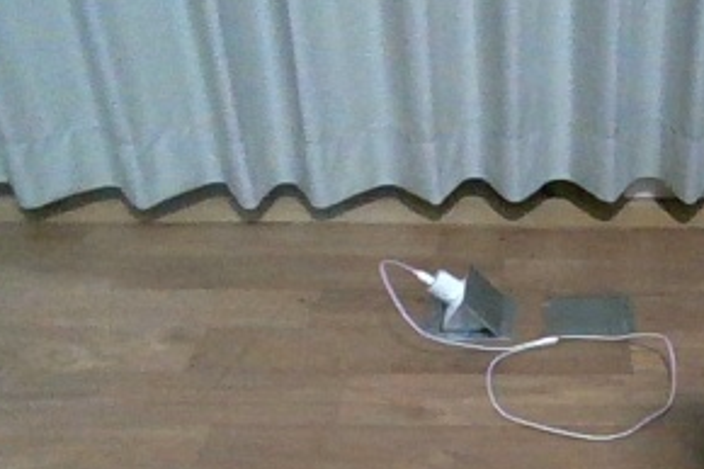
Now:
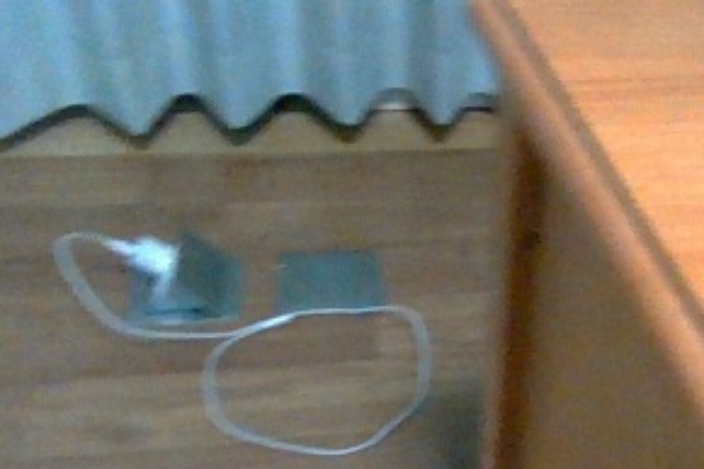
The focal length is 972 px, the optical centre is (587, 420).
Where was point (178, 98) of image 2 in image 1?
[468, 181]
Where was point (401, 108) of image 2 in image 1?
[651, 196]
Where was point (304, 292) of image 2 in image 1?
[569, 323]
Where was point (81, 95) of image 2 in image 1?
[394, 175]
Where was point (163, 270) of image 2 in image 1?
[455, 298]
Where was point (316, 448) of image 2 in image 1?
[580, 434]
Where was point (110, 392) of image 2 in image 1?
[409, 383]
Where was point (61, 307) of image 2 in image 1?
[371, 324]
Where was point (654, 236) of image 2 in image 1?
out of view
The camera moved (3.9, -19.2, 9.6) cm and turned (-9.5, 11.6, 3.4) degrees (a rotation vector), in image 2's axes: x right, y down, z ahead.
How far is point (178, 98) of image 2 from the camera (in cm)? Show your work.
Same point in image 1: (468, 181)
Lens distortion: small
With the camera's turn undone = (468, 181) rotated by (9.5, -11.6, -3.4) degrees = (225, -2)
Disparity in y = -2 − 98 = -100 px
Pixels from centre = -2 − 420 = -422 px
Depth = (focal length × move down − pixels from centre × move ahead) ÷ disparity = (972 × (-19.2) − (-422) × 9.6) ÷ (-100) = (-18662.4 − (-4051.2)) ÷ (-100) = -14611.2 ÷ (-100) = 146.1 cm
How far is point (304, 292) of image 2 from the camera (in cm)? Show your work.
Same point in image 1: (569, 323)
Lens distortion: small
With the camera's turn undone = (569, 323) rotated by (9.5, -11.6, -3.4) degrees = (353, 158)
Disparity in y = 158 − 292 = -134 px
Pixels from centre = 158 − 420 = -262 px
Depth = (focal length × move down − pixels from centre × move ahead) ÷ disparity = (972 × (-19.2) − (-262) × 9.6) ÷ (-134) = (-18662.4 − (-2515.2)) ÷ (-134) = -16147.2 ÷ (-134) = 120.5 cm
